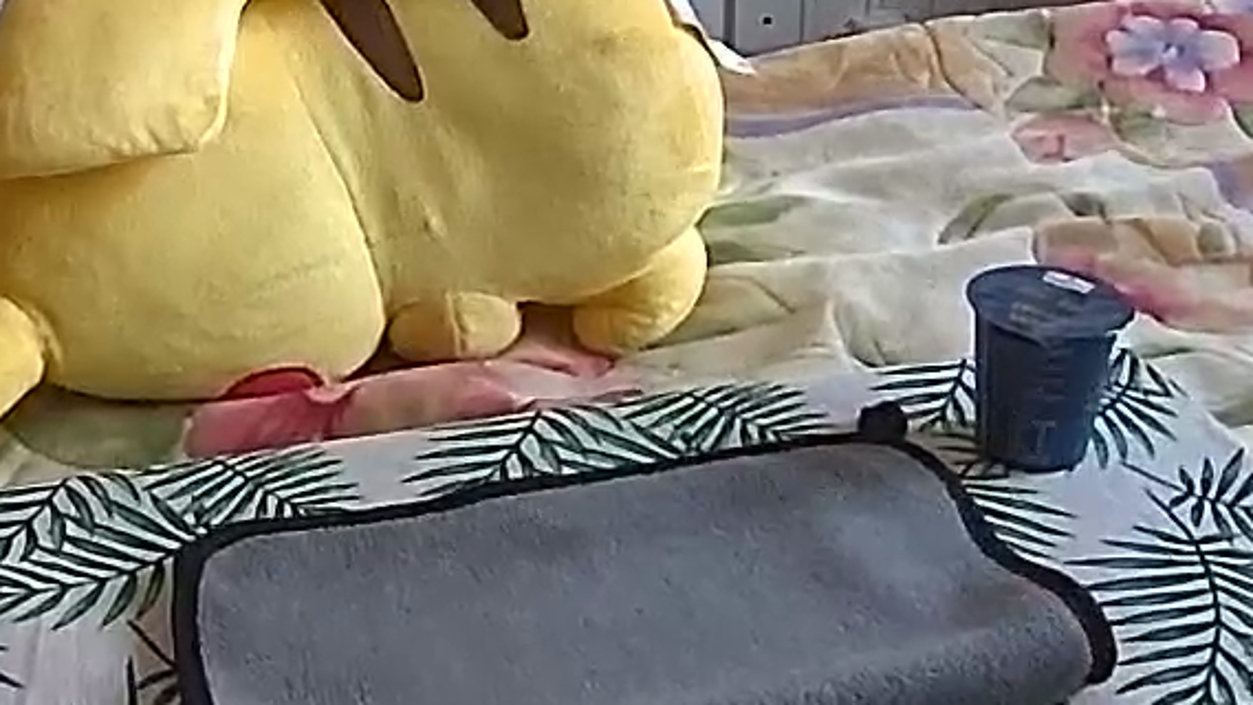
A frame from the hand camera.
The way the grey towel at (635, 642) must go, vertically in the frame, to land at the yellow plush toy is up.
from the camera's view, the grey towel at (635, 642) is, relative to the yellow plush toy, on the right.
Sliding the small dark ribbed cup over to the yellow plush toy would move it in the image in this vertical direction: up.
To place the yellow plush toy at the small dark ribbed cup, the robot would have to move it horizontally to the right in the image.
